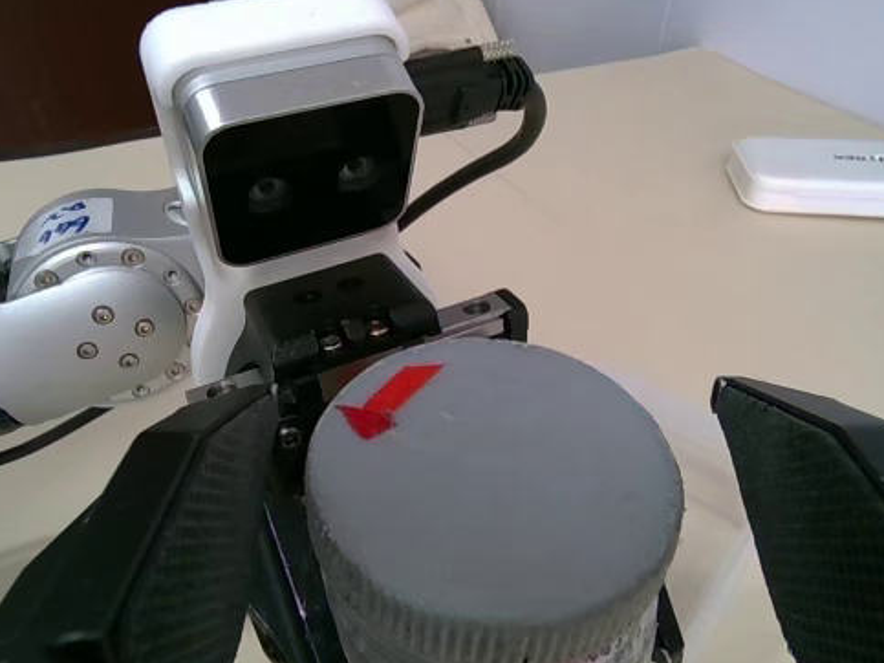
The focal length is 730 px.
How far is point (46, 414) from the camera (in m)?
0.226
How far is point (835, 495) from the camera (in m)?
0.073
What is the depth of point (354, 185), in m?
0.149
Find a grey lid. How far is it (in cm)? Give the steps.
Pixel: (491, 475)
Opposite edges: (308, 503), (681, 503)
Span in the image = 681 − 308 = 373 px
Actual span ≈ 4.5 cm
Distance from the camera = focal length × actual span ÷ span in the image = 730 × 4.5 ÷ 373 = 8.8 cm
